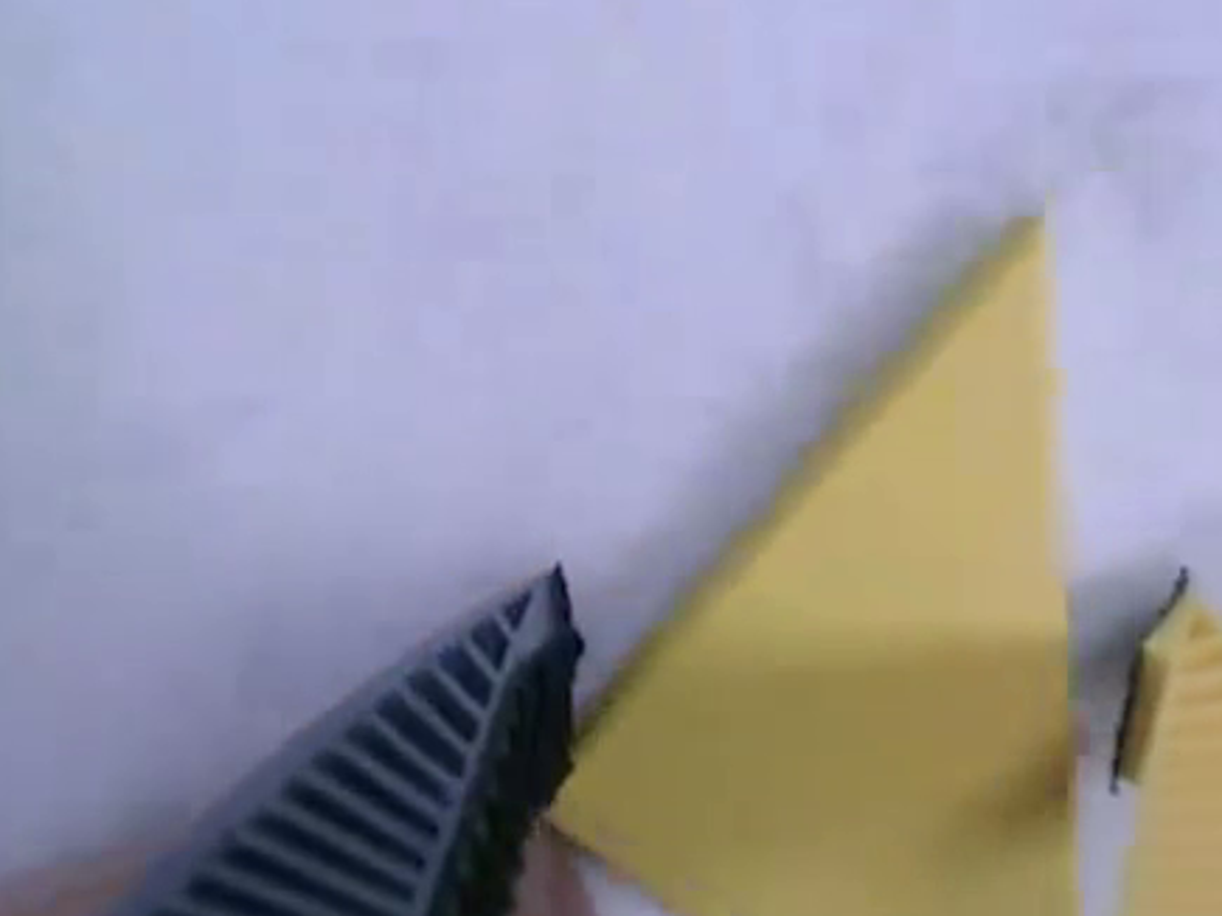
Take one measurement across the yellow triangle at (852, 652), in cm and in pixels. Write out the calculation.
Physical span ≈ 4.0 cm
Edges: (642, 659), (1063, 646)
Apparent span = sqrt((1063 - 642)^2 + (659 - 646)^2) = 421 px
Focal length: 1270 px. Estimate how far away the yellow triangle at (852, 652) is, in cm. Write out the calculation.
Depth = focal length * physical span / apparent span = 1270 * 4.0 / 421 = 12.1 cm
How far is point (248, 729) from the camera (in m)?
0.129
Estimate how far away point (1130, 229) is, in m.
0.114
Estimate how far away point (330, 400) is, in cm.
12.1
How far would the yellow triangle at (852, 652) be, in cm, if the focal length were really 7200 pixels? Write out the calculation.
Depth = focal length * physical span / apparent span = 7200 * 4.0 / 421 = 68.4 cm
